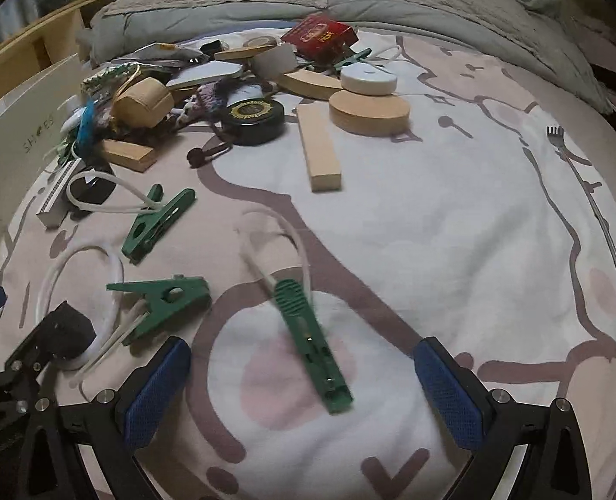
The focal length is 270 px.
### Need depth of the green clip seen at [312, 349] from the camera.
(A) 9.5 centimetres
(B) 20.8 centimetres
A

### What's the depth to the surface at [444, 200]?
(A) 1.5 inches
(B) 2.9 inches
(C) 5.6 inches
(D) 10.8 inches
C

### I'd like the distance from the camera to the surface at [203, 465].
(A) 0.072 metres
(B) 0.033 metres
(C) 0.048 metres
A

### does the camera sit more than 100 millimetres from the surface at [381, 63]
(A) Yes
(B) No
A

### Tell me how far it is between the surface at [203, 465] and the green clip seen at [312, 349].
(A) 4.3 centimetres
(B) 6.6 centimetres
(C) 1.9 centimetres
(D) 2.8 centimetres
B

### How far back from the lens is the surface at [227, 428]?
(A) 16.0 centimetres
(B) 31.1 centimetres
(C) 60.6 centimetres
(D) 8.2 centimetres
D

